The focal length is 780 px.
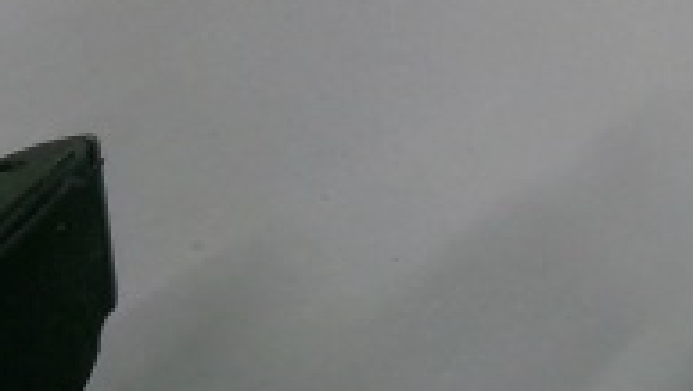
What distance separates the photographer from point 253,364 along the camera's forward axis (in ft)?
0.387

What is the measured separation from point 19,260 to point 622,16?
0.373ft

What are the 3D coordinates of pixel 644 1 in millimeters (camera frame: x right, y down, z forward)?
(57, -37, 143)

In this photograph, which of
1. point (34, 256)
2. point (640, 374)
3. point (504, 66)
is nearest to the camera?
point (34, 256)

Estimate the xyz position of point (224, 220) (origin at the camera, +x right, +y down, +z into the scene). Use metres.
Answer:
(-0.019, 0.004, 0.127)

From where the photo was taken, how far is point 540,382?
117 mm

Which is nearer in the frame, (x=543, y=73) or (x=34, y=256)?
(x=34, y=256)

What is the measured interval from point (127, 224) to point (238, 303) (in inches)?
0.88

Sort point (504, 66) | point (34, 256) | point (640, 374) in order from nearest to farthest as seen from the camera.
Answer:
1. point (34, 256)
2. point (640, 374)
3. point (504, 66)

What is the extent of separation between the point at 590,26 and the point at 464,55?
25mm

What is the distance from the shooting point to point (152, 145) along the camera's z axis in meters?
0.131

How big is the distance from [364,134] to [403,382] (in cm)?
4.1

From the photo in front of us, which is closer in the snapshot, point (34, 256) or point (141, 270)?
point (34, 256)

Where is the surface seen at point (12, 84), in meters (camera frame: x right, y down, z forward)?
(-0.058, -0.020, 0.136)

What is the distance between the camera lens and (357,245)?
0.125 m

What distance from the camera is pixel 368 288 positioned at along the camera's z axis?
12.2cm

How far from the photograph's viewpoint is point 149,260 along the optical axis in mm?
124

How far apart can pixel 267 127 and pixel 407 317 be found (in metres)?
0.040

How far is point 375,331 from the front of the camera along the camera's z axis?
4.71 inches

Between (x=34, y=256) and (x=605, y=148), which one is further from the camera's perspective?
(x=605, y=148)

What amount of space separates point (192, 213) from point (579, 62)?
73 mm

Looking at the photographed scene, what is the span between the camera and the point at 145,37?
14.0cm

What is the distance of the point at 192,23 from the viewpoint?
141 mm
